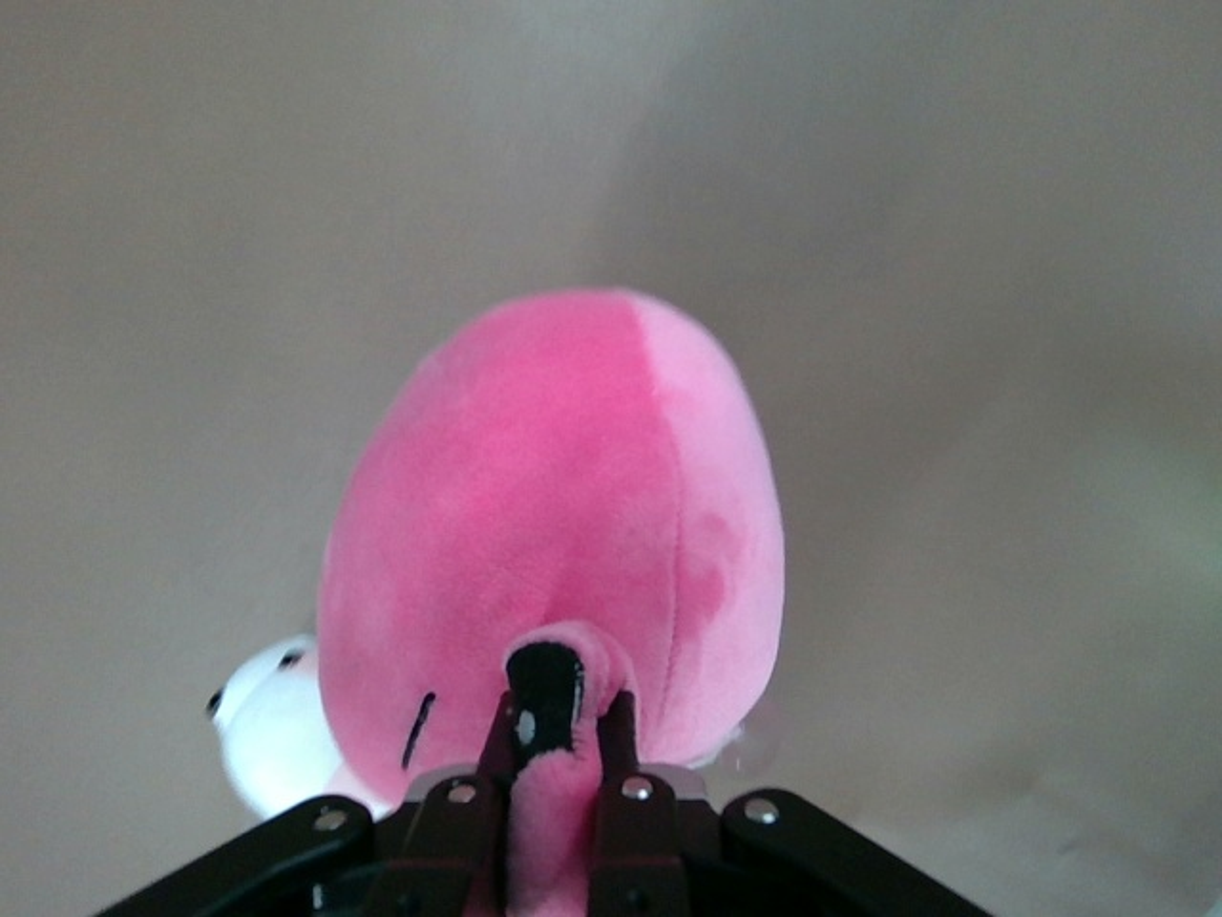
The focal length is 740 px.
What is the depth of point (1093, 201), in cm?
45.0
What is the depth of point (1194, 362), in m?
0.489
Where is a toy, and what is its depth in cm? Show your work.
Location: (562, 495)
Endpoints: (392, 799), (723, 352)
Span in pixels = sqrt((723 - 392)^2 + (799 - 352)^2) = 556 px
Real span ≈ 14.5 cm
Depth = focal length * real span / span in pixels = 740 * 14.5 / 556 = 19.3 cm
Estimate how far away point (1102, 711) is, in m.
0.590
